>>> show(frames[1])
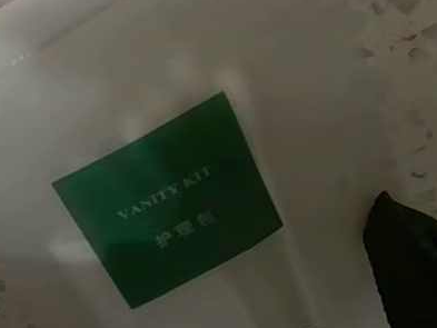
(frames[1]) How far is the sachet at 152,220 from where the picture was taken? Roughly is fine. The sachet at 152,220 sits 12 centimetres from the camera.
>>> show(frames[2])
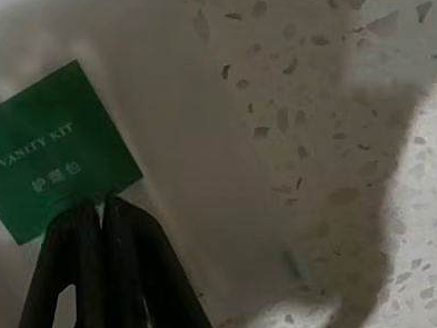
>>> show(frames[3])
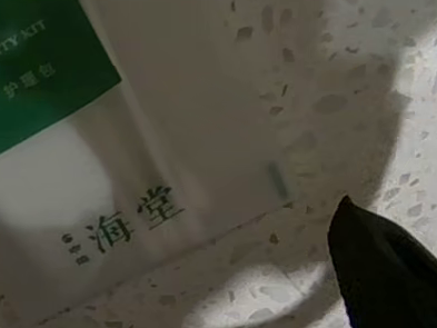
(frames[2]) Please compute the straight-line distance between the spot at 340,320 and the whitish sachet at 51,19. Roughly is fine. distance from the spot at 340,320 to the whitish sachet at 51,19 is roughly 10 centimetres
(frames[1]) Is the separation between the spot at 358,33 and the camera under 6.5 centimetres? no
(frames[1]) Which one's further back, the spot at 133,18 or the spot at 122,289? When the spot at 133,18 and the spot at 122,289 are compared by camera distance, the farther is the spot at 122,289.
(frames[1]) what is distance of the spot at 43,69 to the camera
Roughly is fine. The spot at 43,69 has a depth from the camera of 11 centimetres.
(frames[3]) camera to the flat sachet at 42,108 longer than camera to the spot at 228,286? no
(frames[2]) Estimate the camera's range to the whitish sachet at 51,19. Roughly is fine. The camera is separated from the whitish sachet at 51,19 by 13 centimetres.
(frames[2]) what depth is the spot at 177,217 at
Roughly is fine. The range from the camera to the spot at 177,217 is 15 centimetres.
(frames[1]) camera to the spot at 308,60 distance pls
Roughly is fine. From the lens, the spot at 308,60 is about 12 centimetres away.
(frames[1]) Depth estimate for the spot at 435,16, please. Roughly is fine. Measured from the camera, the spot at 435,16 is 12 centimetres away.
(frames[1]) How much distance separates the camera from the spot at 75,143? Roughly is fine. The spot at 75,143 sits 11 centimetres from the camera.
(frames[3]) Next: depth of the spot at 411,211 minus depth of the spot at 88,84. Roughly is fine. From the viewpoint, the spot at 411,211 is farther than the spot at 88,84 by approximately 4 centimetres.
